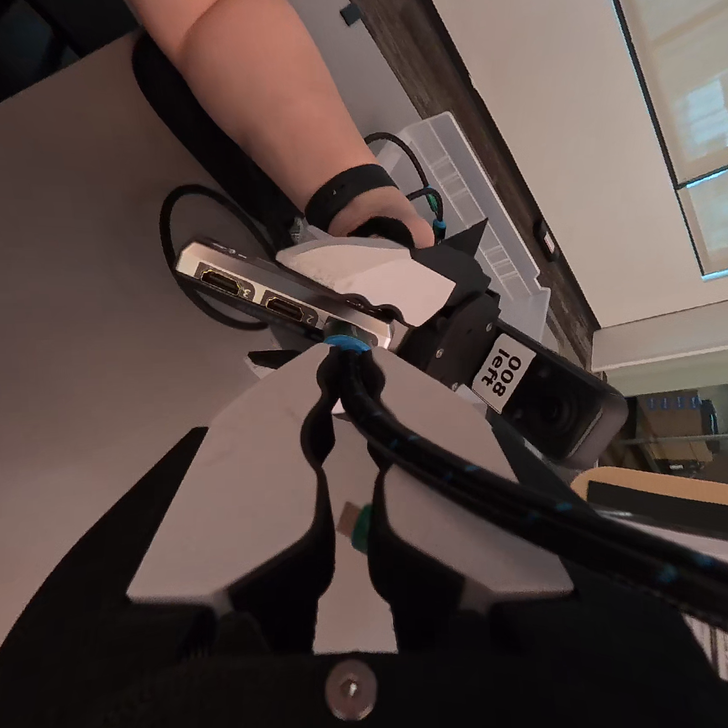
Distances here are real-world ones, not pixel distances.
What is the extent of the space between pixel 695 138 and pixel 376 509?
3.293m

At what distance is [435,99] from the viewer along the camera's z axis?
2.309 m

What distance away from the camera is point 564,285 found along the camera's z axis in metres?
3.277

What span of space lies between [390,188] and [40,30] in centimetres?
73.9

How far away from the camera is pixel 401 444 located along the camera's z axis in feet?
0.295

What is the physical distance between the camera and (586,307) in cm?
353.6

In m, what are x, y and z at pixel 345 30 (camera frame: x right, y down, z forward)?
(-0.024, -0.419, 0.578)

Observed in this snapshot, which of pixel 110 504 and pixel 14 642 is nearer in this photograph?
pixel 14 642

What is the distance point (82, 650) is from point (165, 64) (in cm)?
42.4

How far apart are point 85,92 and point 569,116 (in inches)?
113.63

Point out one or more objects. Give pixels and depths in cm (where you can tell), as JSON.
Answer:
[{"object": "switch", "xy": [281, 303], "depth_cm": 16.4}, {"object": "clear plastic bin", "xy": [476, 205]}]

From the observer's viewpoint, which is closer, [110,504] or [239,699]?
[239,699]

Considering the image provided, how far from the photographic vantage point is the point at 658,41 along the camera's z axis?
2280 millimetres

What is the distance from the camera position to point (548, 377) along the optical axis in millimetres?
229

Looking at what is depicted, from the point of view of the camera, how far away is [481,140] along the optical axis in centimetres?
264.9

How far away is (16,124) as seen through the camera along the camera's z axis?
29.1 centimetres

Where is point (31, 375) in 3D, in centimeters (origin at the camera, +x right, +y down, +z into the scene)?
(-20.4, 0.8, 27.0)
